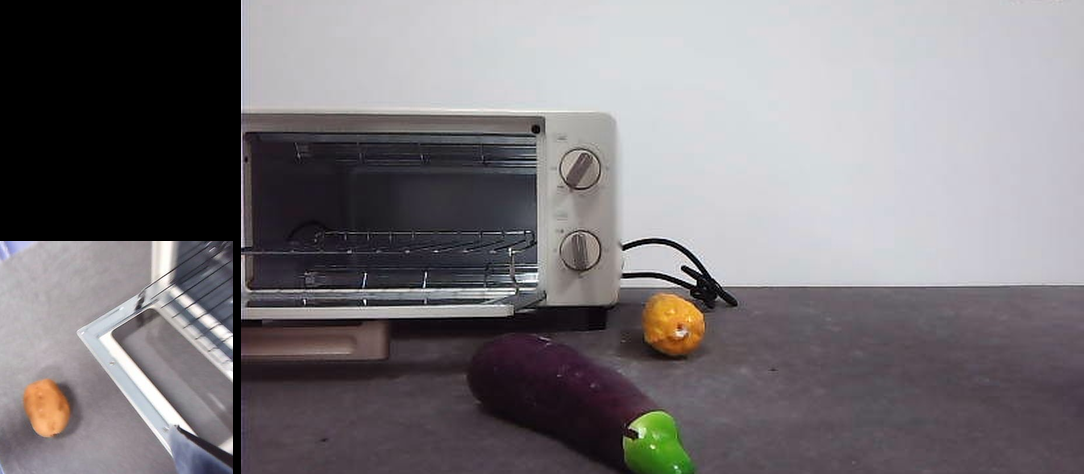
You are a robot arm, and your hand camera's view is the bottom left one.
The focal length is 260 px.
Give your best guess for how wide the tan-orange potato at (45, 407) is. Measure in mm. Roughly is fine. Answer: 64 millimeters
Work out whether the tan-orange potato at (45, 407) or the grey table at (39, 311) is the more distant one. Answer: The grey table
